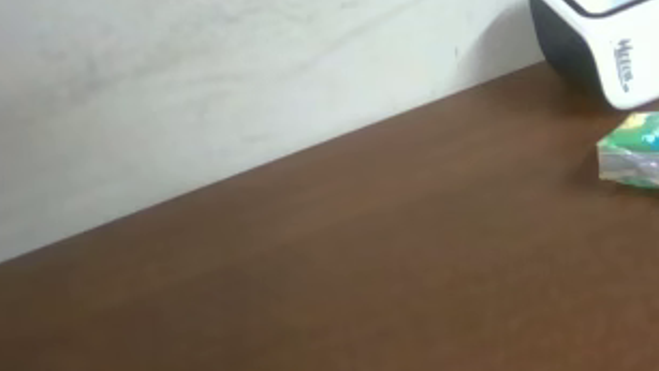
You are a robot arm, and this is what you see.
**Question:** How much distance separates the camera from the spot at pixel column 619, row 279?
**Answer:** About 35.5 cm

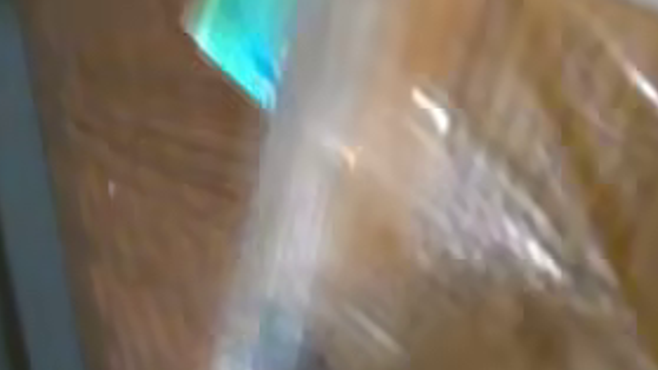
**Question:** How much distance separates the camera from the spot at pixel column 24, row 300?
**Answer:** About 38.6 cm

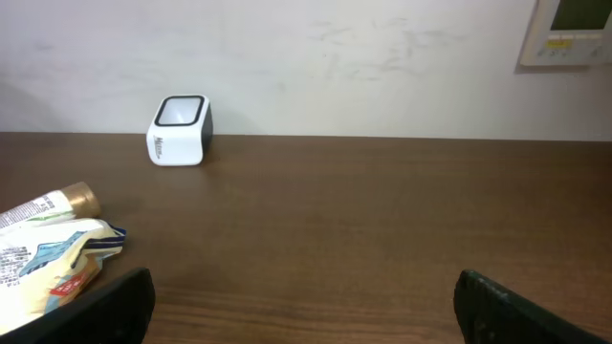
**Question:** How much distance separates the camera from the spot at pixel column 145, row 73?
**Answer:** About 59.4 cm

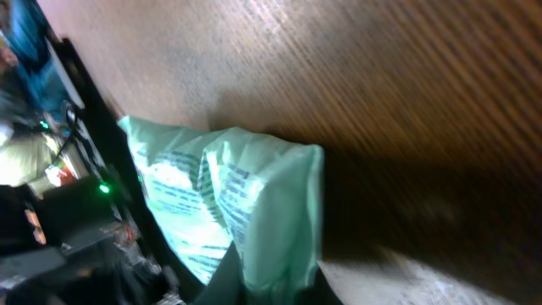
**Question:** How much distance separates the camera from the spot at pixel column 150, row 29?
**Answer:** About 14.9 cm

